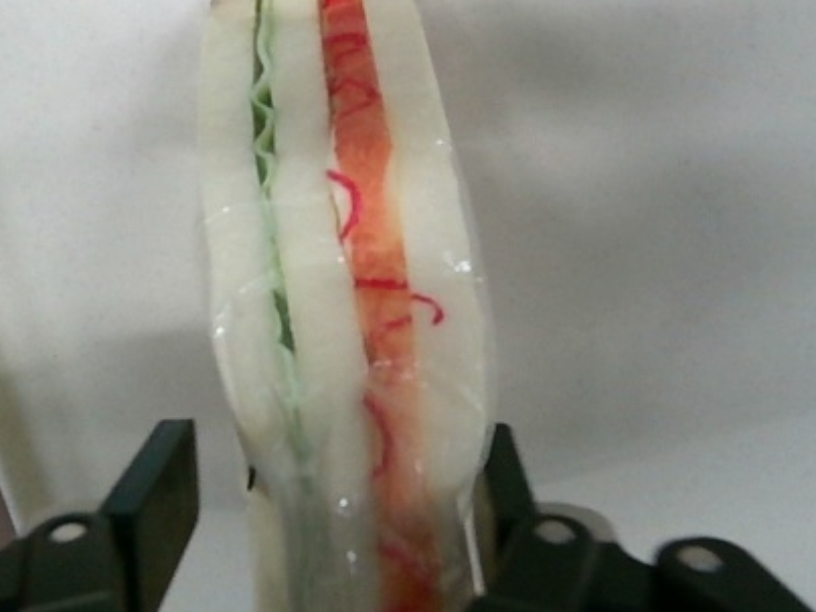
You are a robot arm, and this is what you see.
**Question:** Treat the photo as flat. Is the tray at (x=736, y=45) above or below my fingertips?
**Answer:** above

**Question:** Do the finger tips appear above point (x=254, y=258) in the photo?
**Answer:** nope

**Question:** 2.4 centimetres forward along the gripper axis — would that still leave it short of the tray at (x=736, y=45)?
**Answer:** yep

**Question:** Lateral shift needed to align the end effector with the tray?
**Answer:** right by 10 centimetres

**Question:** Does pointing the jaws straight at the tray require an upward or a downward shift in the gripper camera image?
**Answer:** up

